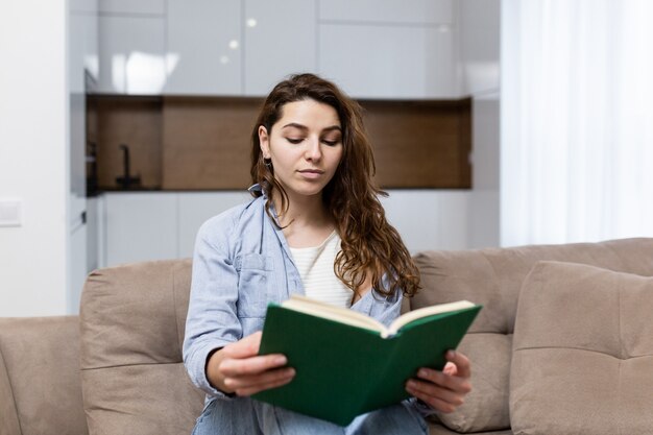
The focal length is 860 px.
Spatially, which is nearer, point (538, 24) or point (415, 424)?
point (415, 424)

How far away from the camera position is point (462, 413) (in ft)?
7.13

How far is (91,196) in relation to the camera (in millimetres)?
4711

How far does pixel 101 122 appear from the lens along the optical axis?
583cm

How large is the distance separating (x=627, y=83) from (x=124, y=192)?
3101 mm

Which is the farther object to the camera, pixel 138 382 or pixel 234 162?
pixel 234 162

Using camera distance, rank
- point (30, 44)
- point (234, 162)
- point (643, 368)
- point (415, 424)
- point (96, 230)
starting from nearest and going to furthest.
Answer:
point (415, 424)
point (643, 368)
point (30, 44)
point (96, 230)
point (234, 162)

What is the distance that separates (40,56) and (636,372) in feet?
7.68

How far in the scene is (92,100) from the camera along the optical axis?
204 inches

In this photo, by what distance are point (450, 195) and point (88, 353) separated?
3.92 meters

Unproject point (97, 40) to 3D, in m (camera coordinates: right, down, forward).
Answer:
(-1.41, -1.09, 5.29)

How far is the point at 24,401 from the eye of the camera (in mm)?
2045

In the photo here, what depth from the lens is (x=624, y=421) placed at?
1965mm

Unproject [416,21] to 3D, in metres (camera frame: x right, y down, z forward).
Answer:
(0.60, -1.30, 5.70)

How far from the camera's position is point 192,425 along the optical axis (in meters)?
2.03

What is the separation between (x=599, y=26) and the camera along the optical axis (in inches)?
144

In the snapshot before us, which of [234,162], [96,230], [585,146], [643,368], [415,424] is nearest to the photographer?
[415,424]

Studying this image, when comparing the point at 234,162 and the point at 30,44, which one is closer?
the point at 30,44

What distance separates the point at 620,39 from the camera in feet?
11.3

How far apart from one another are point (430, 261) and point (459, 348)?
9.8 inches

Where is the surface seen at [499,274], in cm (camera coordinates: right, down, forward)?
(47, 16, 237)

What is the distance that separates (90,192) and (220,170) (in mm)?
1384

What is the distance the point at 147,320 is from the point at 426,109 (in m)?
4.37
